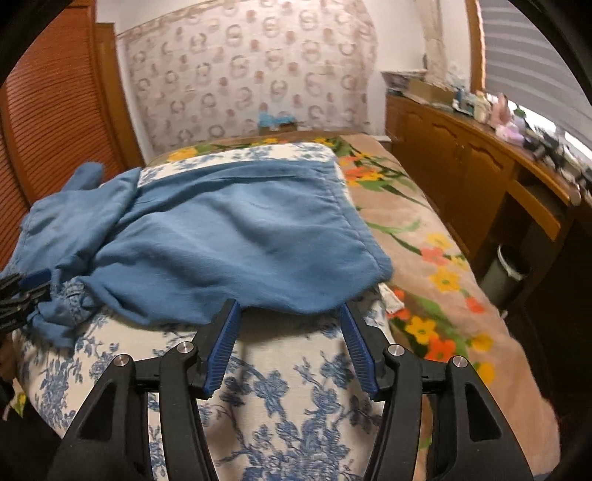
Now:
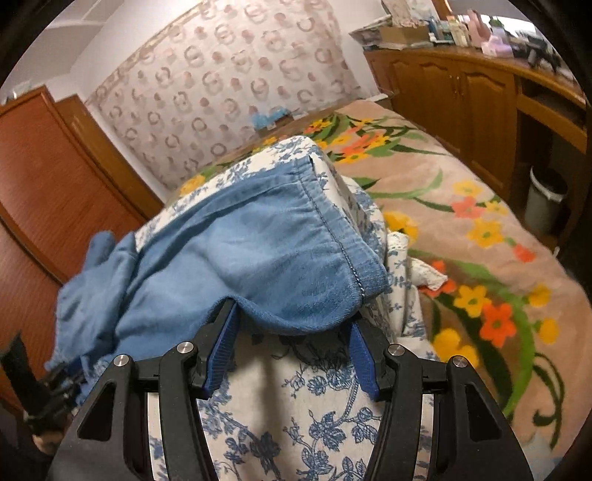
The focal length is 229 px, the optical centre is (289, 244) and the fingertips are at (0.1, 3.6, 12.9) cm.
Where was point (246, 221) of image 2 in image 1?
[268, 193]
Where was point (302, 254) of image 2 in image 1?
[329, 230]
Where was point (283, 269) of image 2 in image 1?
[312, 235]
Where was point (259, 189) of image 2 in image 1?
[285, 172]
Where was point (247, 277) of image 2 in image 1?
[280, 233]
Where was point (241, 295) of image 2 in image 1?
[265, 249]
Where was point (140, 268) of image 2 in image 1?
[137, 204]
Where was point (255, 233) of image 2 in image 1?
[278, 205]
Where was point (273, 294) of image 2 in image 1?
[302, 252]
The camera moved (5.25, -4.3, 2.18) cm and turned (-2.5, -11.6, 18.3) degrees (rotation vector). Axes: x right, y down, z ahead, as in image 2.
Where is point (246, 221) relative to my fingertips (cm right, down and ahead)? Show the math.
In image 1: (268, 193)
Lens distortion: small
Corrected for the turn = (268, 193) rotated by (2.5, 11.6, -18.3) degrees = (297, 185)
Disparity in x = 297 − 246 = 51 px
Pixels from centre = 297 − 289 = 8 px
Depth = (focal length × move right − pixels from centre × move ahead) ÷ disparity = (229 × 5.25 − 8 × 2.18) ÷ 51 = (1202.25 − 17.44) ÷ 51 = 1184.81 ÷ 51 = 23.2 cm
Right of the camera ≈ -4.5 cm
Down from the camera ≈ -2.4 cm
From the fingertips = (right, down, depth) − fingertips = (-4.5, -2.4, 23.2) − (0.1, 3.6, 12.9) = (-4.6, -6.0, 10.3) cm
Would the fingertips close on that exact spot? no
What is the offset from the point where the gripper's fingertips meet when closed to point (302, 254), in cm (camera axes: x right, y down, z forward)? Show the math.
In image 1: (329, 230)
Lens distortion: small
Corrected for the turn = (329, 230) rotated by (2.5, 11.6, -18.3) degrees = (370, 199)
Disparity in x = 370 − 302 = 68 px
Pixels from centre = 370 − 289 = 81 px
Depth = (focal length × move right − pixels from centre × move ahead) ÷ disparity = (229 × 5.25 − 81 × 2.18) ÷ 68 = (1202.25 − 176.58) ÷ 68 = 1025.67 ÷ 68 = 15.1 cm
Right of the camera = (x − centre x) × depth ÷ focal length = (302 − 289) × 15.1 ÷ 229 = 0.9 cm
Down from the camera = (y − centre y) × depth ÷ focal length = (254 − 244) × 15.1 ÷ 229 = 0.7 cm
From the fingertips = (right, down, depth) − fingertips = (0.9, 0.7, 15.1) − (0.1, 3.6, 12.9) = (0.8, -2.9, 2.2) cm
Would the fingertips close on that exact spot? no
